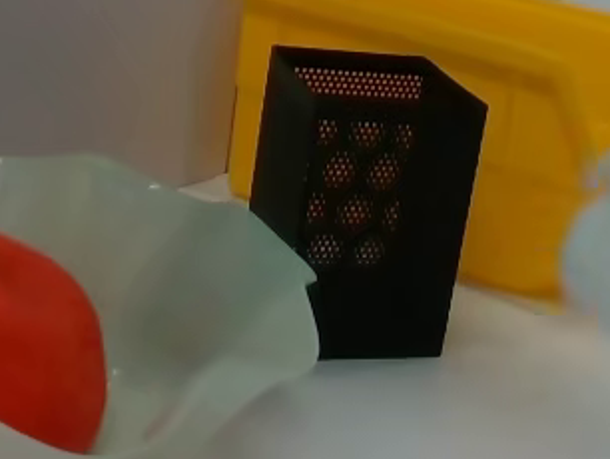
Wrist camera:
**Question:** How wide is the pen holder, so I know how far to open the claw? Roughly is fine. Write numbers in words.
**Answer:** Nine centimetres

**Question:** distance from camera to the pen holder? Roughly is fine. Write numbers in words.
**Answer:** Forty-seven centimetres

**Question:** Tell me how long the pen holder is, end to end. Roughly is fine. Write numbers in words.
**Answer:** Thirteen centimetres

